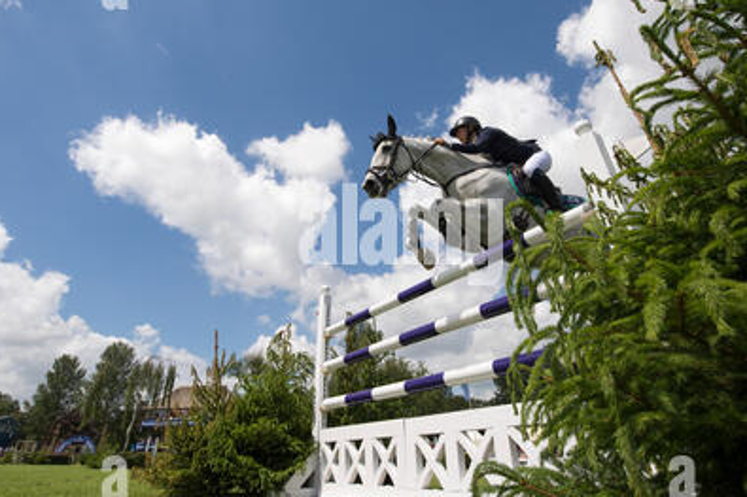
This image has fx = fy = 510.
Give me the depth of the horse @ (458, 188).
About 4.43 m.
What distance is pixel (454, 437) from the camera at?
Depth: 3.33 m.
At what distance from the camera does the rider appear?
4.57 m or so.
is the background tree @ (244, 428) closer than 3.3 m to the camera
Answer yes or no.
no
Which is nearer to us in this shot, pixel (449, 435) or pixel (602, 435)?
Pixel (602, 435), I think.
